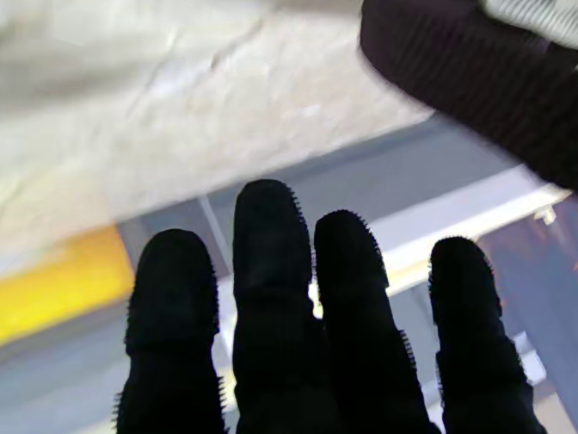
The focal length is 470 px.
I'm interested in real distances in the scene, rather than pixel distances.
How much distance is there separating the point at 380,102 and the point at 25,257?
0.315 m

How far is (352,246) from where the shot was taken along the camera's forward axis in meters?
0.112

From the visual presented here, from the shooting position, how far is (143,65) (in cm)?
23.3

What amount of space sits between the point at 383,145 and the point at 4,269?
13.55 inches

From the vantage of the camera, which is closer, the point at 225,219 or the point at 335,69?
the point at 335,69

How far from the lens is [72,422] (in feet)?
1.256

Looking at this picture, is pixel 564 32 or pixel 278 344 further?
pixel 564 32

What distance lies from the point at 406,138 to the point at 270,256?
412 mm

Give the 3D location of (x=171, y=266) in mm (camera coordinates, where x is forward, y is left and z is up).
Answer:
(110, 25, -11)

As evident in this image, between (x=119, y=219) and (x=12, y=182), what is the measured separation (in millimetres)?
140

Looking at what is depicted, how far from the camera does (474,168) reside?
1.555 feet

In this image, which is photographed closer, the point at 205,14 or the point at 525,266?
the point at 205,14

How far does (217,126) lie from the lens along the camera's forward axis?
32.6 centimetres

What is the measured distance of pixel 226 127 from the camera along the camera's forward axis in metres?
0.335

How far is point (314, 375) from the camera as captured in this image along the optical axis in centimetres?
9.5

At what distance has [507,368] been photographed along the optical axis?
0.339ft

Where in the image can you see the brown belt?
[576, 136]

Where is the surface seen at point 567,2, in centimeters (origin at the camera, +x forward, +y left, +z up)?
(23.8, -15.2, 11.9)
